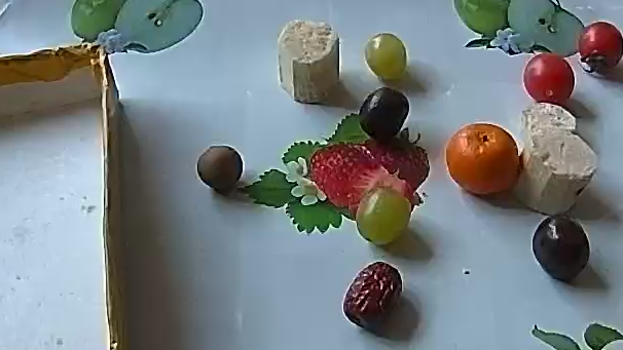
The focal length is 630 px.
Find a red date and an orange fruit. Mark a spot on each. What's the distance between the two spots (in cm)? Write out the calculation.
Red date: at (372, 294), depth ≈ 25.5 cm
Orange fruit: at (482, 159), depth ≈ 28.9 cm
Gap across the image ≈ 8.1 cm
Depth gap = 28.9 - 25.5 = 3.4 cm
Distance = √(gap across the image² + depth gap²) = √(8.1² + 3.4²) = 8.8 cm
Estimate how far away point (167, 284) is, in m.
0.28
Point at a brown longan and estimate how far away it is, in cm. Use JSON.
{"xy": [221, 167], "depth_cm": 30.1}
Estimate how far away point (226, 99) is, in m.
0.35
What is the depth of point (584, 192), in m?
0.31
